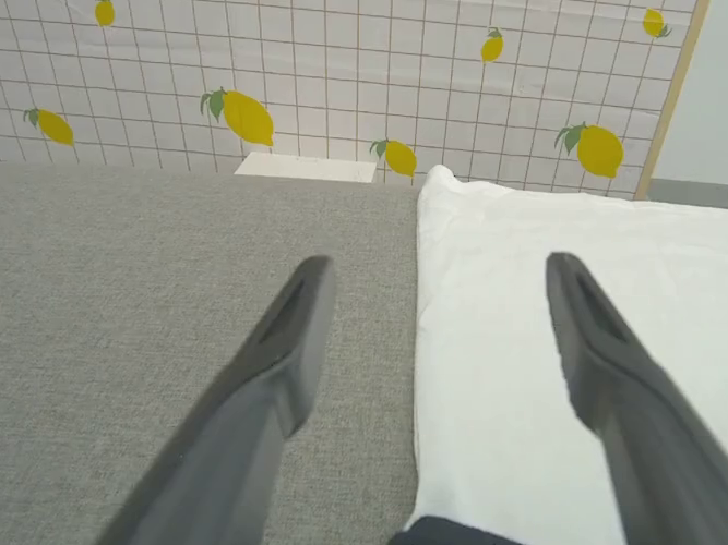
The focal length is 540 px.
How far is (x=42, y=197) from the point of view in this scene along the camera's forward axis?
37.1cm

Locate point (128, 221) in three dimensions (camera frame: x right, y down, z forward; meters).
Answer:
(-0.144, -0.032, 0.346)

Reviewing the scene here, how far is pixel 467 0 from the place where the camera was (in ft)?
2.341

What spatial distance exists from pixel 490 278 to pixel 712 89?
2.865 feet

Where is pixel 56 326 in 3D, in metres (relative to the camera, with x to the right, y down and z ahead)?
(-0.144, 0.025, 0.268)

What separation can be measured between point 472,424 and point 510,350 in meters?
0.048

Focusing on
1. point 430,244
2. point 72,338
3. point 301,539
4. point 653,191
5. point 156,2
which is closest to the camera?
point 301,539

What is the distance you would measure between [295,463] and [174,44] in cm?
77.0

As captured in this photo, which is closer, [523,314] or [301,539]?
[301,539]

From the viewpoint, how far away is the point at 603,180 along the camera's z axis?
84.0 centimetres

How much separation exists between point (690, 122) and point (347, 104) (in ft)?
2.092

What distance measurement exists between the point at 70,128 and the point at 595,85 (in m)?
0.841

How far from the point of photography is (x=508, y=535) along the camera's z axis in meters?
0.183

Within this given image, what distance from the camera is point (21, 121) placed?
921 millimetres

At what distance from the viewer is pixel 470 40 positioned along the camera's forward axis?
744 millimetres

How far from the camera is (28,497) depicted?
0.665ft

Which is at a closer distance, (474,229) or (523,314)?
(523,314)

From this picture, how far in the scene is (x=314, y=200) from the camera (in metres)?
0.370

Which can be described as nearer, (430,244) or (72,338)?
(72,338)

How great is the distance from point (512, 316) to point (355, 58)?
0.624 m

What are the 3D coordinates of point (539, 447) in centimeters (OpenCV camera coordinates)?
(6.9, 6.9, 21.0)

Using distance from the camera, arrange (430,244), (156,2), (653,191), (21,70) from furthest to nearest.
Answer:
(653,191), (21,70), (156,2), (430,244)

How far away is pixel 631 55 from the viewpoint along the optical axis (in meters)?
0.720
